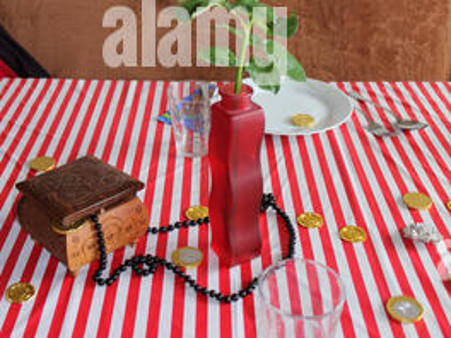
i need the depth for the carved wooden lid at pixel (79, 188)
=> About 40.0 in
In the real world which is larger: the carved wooden lid at pixel (79, 188) or the red glass vase at pixel (236, 174)?
=> The red glass vase
How wide must the gripper open to fit around the wooden treasure box at pixel (74, 209)?
=> About 5.0 in
Not the length, the width: how wide is the red glass vase at pixel (236, 174)?
=> About 1.9 in
In three-dimensional space, how far apart are the black beaded necklace at pixel (154, 262) and the red glass vase at pixel (236, 174)?
=> About 4.7 in
